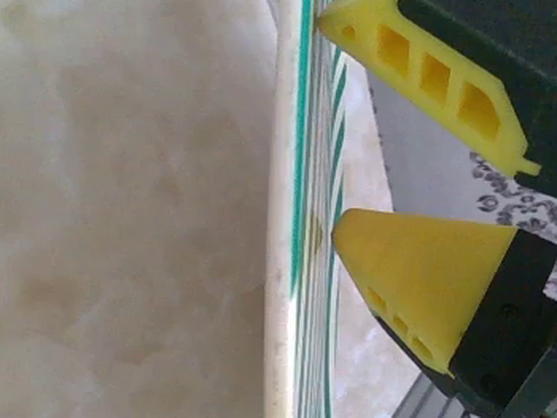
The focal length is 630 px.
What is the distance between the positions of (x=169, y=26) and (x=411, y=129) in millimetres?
262

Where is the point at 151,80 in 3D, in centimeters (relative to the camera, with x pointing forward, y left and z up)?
(23.7, 4.7, 4.8)

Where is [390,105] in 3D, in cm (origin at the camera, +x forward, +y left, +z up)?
(47.0, -8.3, 7.6)

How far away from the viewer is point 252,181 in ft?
0.935

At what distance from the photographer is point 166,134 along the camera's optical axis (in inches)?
9.47

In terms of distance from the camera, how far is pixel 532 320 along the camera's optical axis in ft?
0.645

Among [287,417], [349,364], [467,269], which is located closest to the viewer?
[287,417]

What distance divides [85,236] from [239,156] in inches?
3.70

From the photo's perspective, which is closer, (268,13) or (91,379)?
(91,379)

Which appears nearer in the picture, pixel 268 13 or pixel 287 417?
pixel 287 417

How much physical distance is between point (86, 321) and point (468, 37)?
14.6 centimetres

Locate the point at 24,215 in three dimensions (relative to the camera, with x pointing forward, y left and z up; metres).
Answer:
(0.185, 0.075, -0.002)

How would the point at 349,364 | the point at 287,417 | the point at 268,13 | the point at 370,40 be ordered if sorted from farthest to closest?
the point at 349,364
the point at 268,13
the point at 370,40
the point at 287,417

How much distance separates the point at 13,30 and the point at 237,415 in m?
0.168

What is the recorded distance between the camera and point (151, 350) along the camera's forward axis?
22.2cm

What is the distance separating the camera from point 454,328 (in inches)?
7.83

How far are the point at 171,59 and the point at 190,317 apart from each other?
3.94 inches

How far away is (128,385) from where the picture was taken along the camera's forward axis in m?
0.211

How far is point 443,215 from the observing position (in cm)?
47.6

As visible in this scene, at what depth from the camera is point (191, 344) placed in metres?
0.240

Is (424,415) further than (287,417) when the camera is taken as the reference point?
Yes

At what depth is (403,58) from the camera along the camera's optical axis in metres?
0.129

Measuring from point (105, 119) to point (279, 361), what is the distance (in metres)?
0.166
